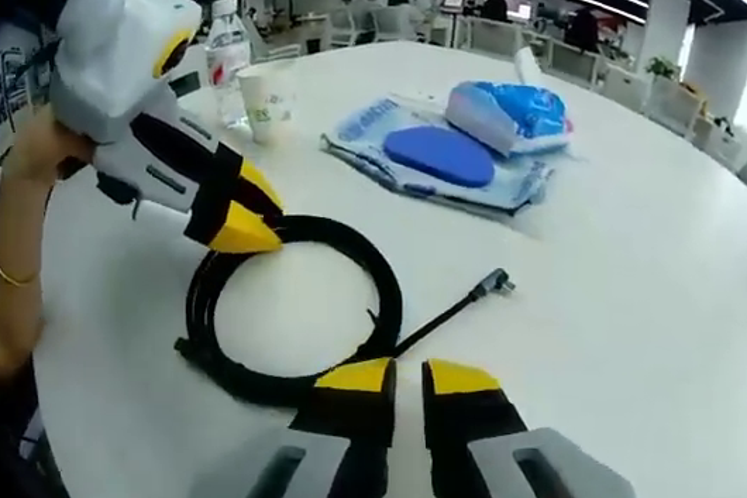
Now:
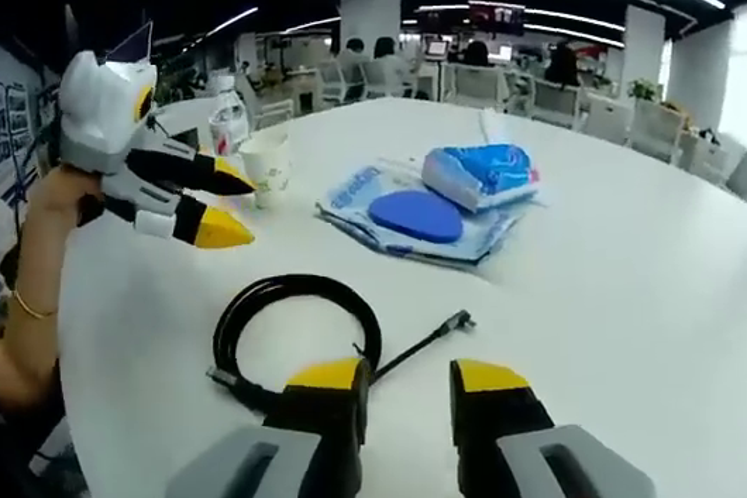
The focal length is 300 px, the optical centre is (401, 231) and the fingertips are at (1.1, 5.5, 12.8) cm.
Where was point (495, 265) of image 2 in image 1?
[530, 216]
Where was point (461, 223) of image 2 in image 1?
[492, 167]
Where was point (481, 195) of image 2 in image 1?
[517, 137]
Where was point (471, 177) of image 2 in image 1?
[506, 116]
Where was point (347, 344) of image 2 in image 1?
[360, 310]
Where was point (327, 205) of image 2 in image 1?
[335, 137]
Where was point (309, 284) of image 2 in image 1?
[311, 228]
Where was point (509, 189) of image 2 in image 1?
[545, 136]
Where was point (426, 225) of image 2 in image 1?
[451, 165]
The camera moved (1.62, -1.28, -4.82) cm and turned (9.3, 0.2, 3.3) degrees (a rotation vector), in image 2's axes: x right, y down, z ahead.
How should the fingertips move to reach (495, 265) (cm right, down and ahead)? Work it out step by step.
Match in image 1: (530, 216)
Lens distortion: too large to triangulate
Estimated depth ≈ 28.2 cm
Right of the camera ≈ 9.2 cm
Down from the camera ≈ 3.4 cm
From the fingertips = (right, down, depth) − fingertips = (9.2, 3.4, 28.2) − (1.1, 5.5, 12.8) = (8.1, -2.1, 15.4) cm
Between the fingers? no
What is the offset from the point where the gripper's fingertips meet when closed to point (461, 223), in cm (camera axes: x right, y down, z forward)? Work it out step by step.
Match in image 1: (492, 167)
Lens distortion: too large to triangulate
Estimated depth ≈ 32.1 cm
Right of the camera = (x − centre x) × depth ÷ focal length = (461 − 401) × 32.1 ÷ 300 = 6.4 cm
Down from the camera = (y − centre y) × depth ÷ focal length = (223 − 231) × 32.1 ÷ 300 = -0.9 cm
From the fingertips = (right, down, depth) − fingertips = (6.4, -0.9, 32.1) − (1.1, 5.5, 12.8) = (5.3, -6.4, 19.3) cm
Between the fingers? no
